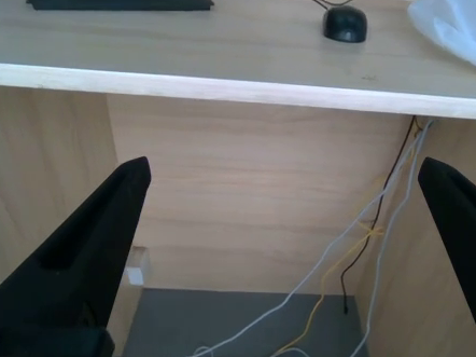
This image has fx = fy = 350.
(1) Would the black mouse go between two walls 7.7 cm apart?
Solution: yep
